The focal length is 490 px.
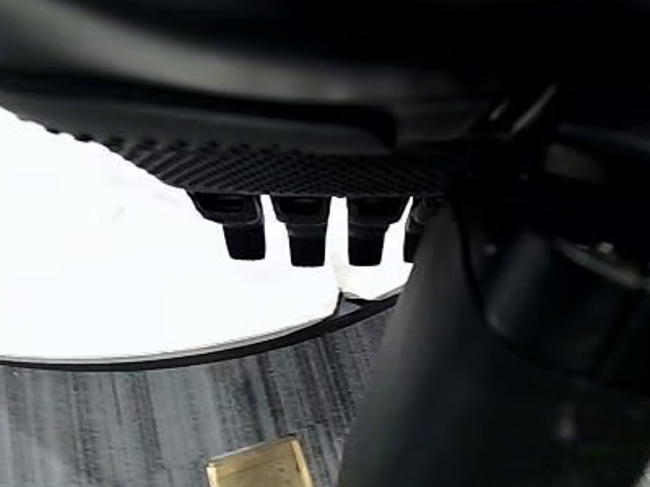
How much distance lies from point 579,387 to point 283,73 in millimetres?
43

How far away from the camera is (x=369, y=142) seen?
0.063m

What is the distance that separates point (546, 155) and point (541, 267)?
16mm

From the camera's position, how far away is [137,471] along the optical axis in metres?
0.627

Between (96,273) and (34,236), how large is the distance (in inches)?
1.91

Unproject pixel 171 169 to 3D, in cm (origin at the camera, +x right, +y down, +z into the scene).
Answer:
(-2.3, -1.1, 7.9)

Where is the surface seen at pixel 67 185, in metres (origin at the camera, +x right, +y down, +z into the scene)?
(-0.161, -0.034, 0.327)

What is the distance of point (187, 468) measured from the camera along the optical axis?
2.056ft

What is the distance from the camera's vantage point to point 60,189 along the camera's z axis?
326 millimetres

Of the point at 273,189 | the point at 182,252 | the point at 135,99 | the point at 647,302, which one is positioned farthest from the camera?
the point at 182,252

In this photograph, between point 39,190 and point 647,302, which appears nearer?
point 647,302

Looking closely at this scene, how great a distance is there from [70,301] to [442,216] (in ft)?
0.931

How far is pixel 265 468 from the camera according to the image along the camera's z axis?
622 millimetres

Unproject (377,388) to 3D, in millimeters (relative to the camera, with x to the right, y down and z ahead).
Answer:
(7, 19, 63)

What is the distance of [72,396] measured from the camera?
26.72 inches

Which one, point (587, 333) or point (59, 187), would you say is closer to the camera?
point (587, 333)

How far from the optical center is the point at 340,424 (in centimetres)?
64.1

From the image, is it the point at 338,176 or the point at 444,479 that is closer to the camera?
the point at 444,479

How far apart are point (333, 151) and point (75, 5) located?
0.101ft

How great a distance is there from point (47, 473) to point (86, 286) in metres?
0.494

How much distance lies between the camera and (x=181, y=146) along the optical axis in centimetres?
7.0

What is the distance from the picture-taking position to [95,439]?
650 millimetres

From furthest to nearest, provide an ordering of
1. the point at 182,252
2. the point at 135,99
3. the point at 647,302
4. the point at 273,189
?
the point at 182,252 > the point at 273,189 > the point at 135,99 > the point at 647,302
